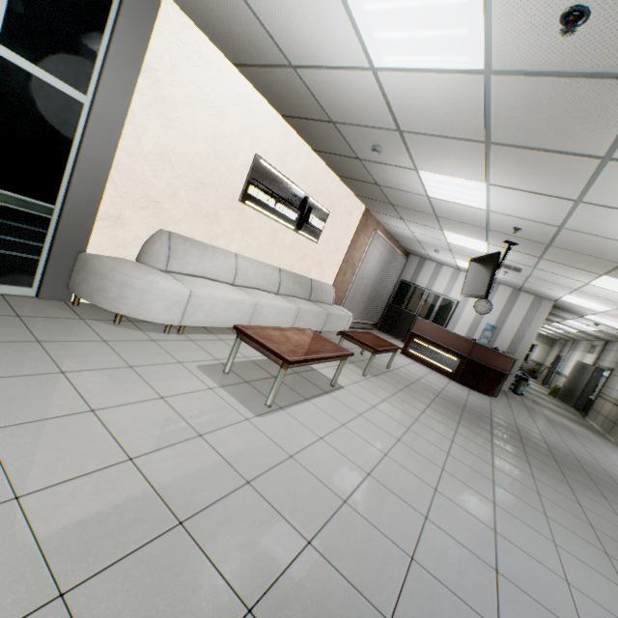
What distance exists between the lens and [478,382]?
809 cm

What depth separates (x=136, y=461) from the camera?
1.78 metres

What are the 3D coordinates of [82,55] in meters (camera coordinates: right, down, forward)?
(-2.06, -2.31, 2.82)

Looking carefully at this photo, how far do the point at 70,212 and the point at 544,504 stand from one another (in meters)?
5.88

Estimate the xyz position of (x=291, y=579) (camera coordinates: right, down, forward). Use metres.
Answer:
(-0.09, 1.31, 1.49)

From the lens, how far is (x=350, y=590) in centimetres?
156

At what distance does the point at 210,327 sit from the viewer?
14.9 feet

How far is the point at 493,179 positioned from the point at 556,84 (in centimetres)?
177

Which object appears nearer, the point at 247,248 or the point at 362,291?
the point at 247,248

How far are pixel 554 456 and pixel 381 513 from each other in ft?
16.4

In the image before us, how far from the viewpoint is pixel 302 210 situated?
5.92 meters

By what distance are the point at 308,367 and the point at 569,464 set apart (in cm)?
475

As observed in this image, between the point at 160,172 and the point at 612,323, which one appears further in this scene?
the point at 612,323

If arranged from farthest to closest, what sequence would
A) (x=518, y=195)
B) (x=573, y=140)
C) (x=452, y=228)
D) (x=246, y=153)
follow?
(x=452, y=228)
(x=246, y=153)
(x=518, y=195)
(x=573, y=140)

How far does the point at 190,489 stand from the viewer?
1.75 m

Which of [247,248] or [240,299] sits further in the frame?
[247,248]

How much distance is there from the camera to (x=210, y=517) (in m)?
1.63

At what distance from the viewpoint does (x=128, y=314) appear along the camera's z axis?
333 centimetres

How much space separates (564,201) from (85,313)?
569 cm

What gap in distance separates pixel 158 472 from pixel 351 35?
11.6 feet

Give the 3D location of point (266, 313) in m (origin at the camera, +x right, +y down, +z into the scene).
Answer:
(-0.67, 0.07, 4.95)

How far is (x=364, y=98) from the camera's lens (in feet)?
11.1

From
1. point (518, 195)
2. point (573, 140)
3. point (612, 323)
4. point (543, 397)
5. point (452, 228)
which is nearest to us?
point (573, 140)
